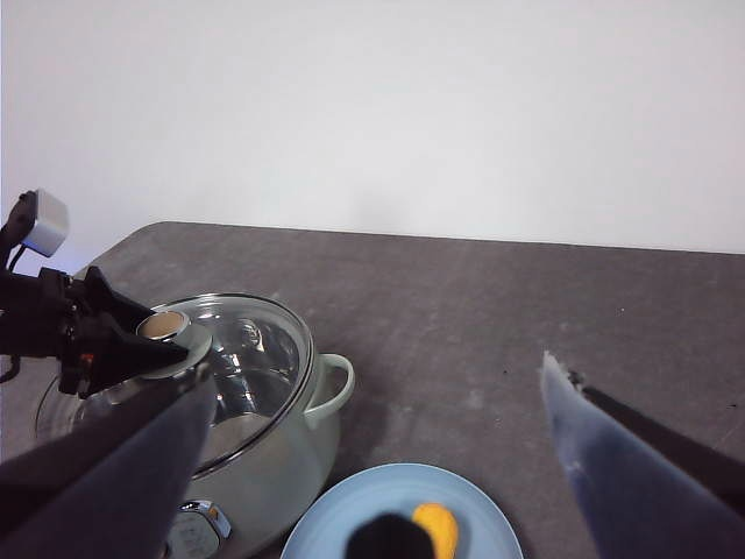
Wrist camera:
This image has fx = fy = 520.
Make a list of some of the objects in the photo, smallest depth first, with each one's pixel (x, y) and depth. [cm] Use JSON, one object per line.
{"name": "gray cooking pot", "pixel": [269, 451], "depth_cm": 41.1}
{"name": "yellow toy food", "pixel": [441, 525], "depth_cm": 42.2}
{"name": "blue plate", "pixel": [324, 531], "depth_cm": 46.0}

